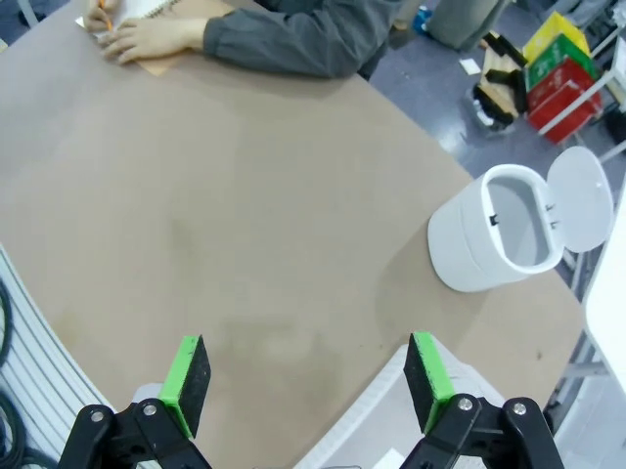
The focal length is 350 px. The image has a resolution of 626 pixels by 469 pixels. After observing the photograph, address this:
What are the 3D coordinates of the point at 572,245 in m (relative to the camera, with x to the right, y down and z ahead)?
(0.305, 0.003, 0.338)

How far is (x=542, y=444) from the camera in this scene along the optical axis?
67 mm

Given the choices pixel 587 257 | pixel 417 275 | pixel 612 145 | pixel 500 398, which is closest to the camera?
pixel 500 398

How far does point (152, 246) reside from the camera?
414 millimetres

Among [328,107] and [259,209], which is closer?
[259,209]

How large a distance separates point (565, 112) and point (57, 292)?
2.290 m

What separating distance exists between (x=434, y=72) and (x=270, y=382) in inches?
75.60

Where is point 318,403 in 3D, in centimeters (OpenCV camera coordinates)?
(0.7, 19.3, 39.9)

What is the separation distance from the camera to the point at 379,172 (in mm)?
494

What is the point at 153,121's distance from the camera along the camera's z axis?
458 mm

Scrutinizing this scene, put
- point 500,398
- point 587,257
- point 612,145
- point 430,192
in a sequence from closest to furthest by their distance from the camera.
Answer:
point 500,398 < point 430,192 < point 587,257 < point 612,145

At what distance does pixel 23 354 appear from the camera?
0.457 m

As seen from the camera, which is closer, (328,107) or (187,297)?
(187,297)

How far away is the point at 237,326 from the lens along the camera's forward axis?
408mm

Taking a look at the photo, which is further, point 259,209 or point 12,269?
point 12,269

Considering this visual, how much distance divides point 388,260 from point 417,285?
5.2 cm

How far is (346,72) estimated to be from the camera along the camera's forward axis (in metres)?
0.503

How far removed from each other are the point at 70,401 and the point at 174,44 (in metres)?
0.600

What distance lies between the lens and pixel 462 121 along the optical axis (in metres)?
1.695

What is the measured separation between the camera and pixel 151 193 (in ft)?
1.415

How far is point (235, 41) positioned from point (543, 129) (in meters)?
2.043

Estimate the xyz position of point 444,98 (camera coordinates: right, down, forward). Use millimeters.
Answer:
(712, -785, 1720)

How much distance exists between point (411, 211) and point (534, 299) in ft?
0.834
